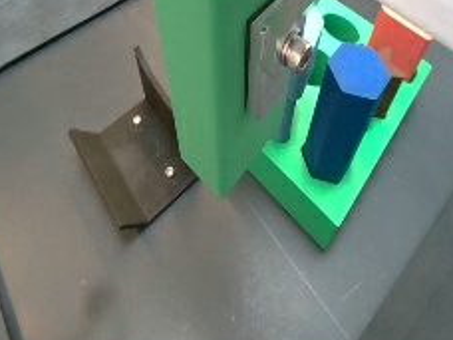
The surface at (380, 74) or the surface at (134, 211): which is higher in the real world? the surface at (380, 74)
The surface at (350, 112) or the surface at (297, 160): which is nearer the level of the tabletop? the surface at (297, 160)
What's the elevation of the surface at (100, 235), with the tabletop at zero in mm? 0 mm
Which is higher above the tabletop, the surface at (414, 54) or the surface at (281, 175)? the surface at (414, 54)
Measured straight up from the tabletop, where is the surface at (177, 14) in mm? 257 mm
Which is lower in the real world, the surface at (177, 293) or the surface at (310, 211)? the surface at (177, 293)
